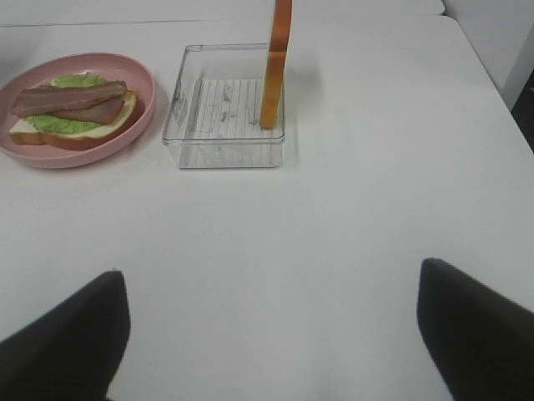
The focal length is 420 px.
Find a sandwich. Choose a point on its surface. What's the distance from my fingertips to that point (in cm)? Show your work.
Where the fingertips would meet: at (267, 293), depth ≈ 12.0 cm
Sandwich: at (77, 112), depth ≈ 50.3 cm
Ahead = object depth - fingertip depth = 50.3 - 12.0 = 38.3 cm
Right of the fingertips ≈ -22.8 cm
Down from the fingertips ≈ -11.9 cm
Straight-line distance = sqrt(ahead^2 + right^2 + down^2) = sqrt(38.3^2 + (-22.8)^2 + (-11.9)^2) = 46.1 cm
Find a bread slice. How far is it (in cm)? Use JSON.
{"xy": [22, 134], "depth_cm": 49.4}
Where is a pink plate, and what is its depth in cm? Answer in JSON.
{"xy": [112, 66], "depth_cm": 58.8}
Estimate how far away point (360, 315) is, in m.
0.359
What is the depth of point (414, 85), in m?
0.564
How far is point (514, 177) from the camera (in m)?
0.454
